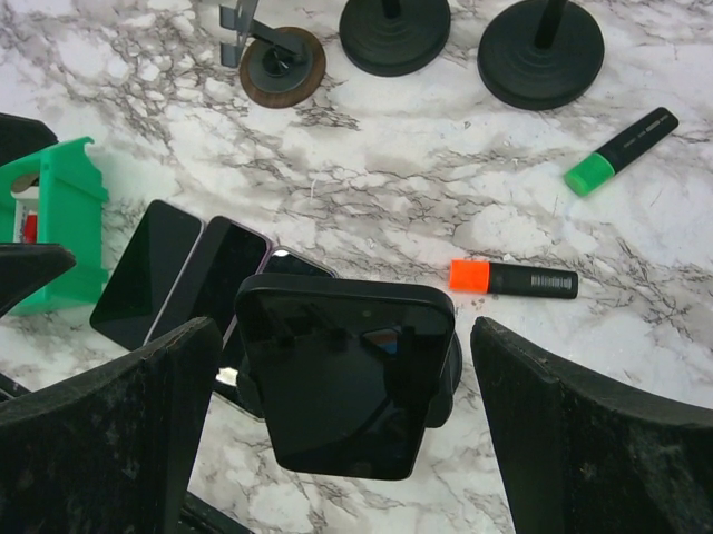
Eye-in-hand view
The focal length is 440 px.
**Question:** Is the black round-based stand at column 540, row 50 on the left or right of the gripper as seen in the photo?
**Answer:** right

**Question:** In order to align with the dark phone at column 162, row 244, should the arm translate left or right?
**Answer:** left

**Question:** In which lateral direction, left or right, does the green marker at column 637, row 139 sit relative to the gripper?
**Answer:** right

